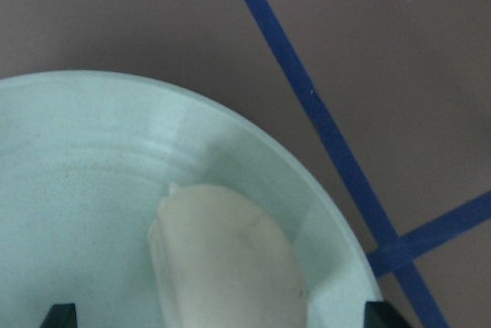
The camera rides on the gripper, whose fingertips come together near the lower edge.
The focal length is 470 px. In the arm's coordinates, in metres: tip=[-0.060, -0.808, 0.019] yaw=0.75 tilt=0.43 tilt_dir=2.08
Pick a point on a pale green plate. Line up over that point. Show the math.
Pale green plate: at (5, 203)
Where the gripper would land: (216, 313)
Gap right in the picture ≈ -0.075 m
Gap up in the picture ≈ 0.038 m
Picture right, in the arm's axes = (cos(yaw), sin(yaw)) = (cos(0.75), sin(0.75)) = (0.732, 0.682)
Picture up, in the arm's axes = (-sin(yaw), cos(yaw)) = (-0.682, 0.732)
Move = gap right × picture right + gap up × picture up = -0.075 × (0.732, 0.682) + 0.038 × (-0.682, 0.732) = (-0.081, -0.023) m
New position = tip + move = (-0.060, -0.808) + (-0.081, -0.023) = (-0.141, -0.831) m
Distance to move = √((-0.081)² + (-0.023)²) = 0.084 m
Lined up before moving (within 0.02 m)? 0.084 ≥ 0.02, so no
